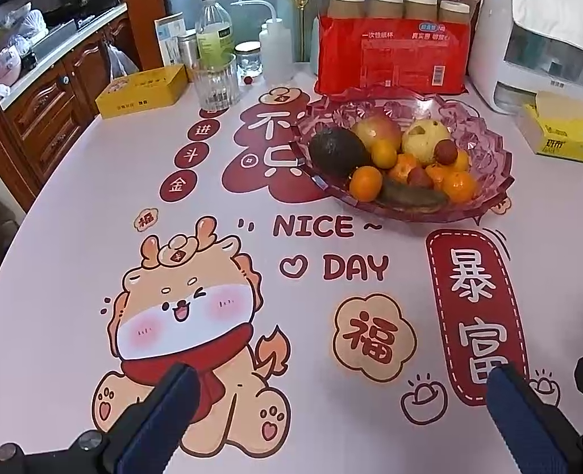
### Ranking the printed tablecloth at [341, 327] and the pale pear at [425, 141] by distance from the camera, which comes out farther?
The pale pear

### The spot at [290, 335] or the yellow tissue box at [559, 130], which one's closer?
The spot at [290, 335]

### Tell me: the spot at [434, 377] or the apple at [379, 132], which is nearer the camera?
The spot at [434, 377]

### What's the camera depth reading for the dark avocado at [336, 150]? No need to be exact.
~37 cm

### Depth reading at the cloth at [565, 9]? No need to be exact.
~35 cm

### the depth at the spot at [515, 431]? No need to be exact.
~7 cm

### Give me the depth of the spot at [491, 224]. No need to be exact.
~39 cm

